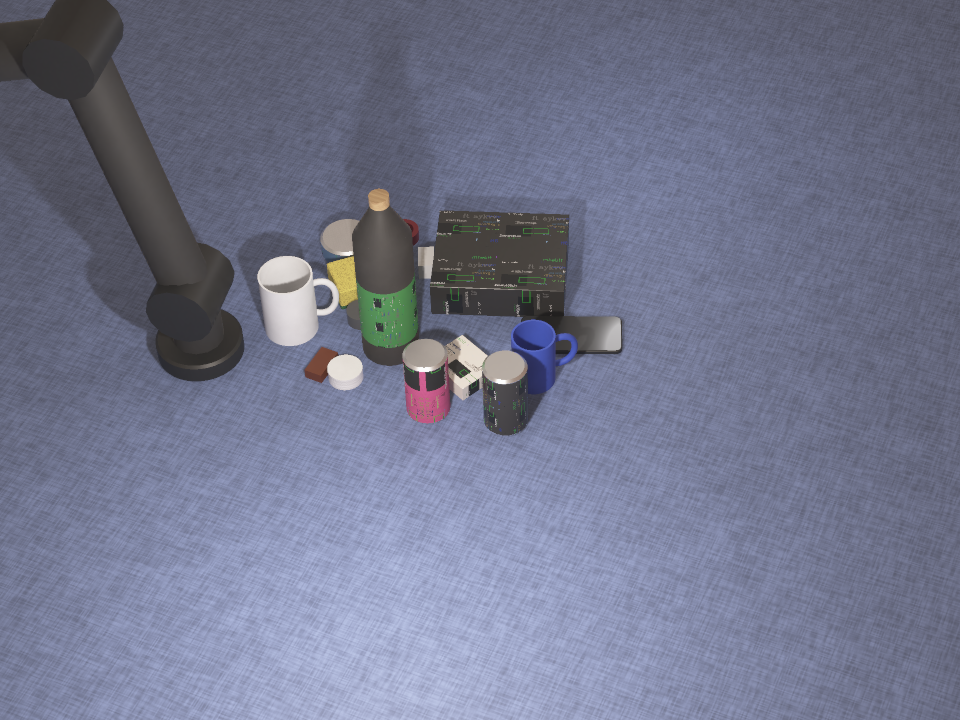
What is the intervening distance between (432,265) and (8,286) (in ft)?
2.23

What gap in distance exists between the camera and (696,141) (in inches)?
135.18

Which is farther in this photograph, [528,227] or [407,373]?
[528,227]

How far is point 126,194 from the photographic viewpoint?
112.41 inches

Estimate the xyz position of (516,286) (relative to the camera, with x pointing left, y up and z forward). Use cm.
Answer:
(-5.6, 11.3, 312.1)

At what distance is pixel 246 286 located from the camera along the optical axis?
322.3cm

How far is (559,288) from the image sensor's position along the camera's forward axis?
3.12 metres

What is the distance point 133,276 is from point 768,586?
1.15 m

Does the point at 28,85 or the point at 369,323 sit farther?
the point at 28,85

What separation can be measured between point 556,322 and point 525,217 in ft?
0.64

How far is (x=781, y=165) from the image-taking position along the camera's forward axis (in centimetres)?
338.7

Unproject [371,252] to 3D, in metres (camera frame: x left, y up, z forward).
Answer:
(0.157, 0.155, 2.927)

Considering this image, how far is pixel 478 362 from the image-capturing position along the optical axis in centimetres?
306.0

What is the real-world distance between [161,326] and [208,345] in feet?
0.28

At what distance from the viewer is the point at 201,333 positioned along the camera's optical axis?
3010mm

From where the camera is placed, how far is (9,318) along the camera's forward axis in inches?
125.49

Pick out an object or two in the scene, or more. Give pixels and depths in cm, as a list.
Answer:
- can [426, 380]: 294.0 cm
- mug [291, 300]: 306.0 cm

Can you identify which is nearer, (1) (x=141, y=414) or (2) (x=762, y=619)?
(2) (x=762, y=619)
